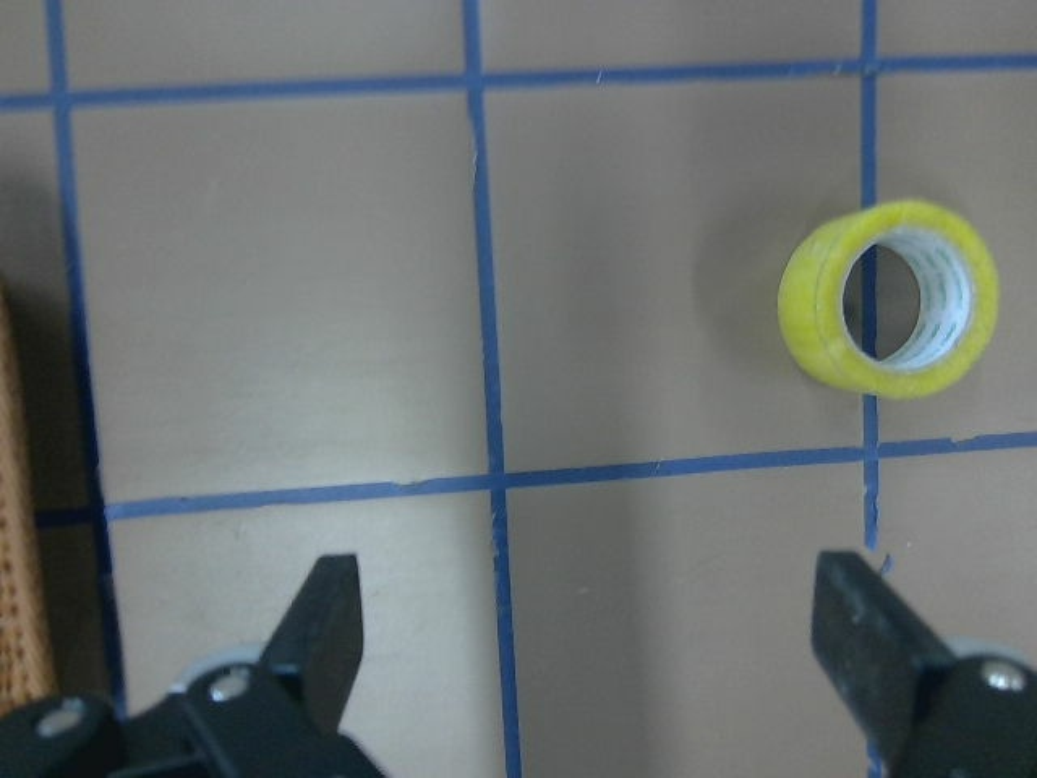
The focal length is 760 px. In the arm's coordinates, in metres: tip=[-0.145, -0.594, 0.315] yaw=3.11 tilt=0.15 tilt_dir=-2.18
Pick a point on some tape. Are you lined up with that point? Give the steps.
Tape: at (937, 243)
Where the gripper would land: (520, 410)
Error right in the picture ≈ 0.238 m
Error up in the picture ≈ 0.097 m
Picture right, in the arm's axes = (cos(yaw), sin(yaw)) = (cos(3.11), sin(3.11)) = (-1.000, 0.032)
Picture up, in the arm's axes = (-sin(yaw), cos(yaw)) = (-0.032, -1.000)
Move = error right × picture right + error up × picture up = 0.238 × (-1.000, 0.032) + 0.097 × (-0.032, -1.000) = (-0.241, -0.089) m
New position = tip + move = (-0.145, -0.594) + (-0.241, -0.089) = (-0.386, -0.683) m
Length of the move = √((-0.241)² + (-0.089)²) = 0.257 m
Lined up (within 0.02 m)? 0.257 ≥ 0.02, so no
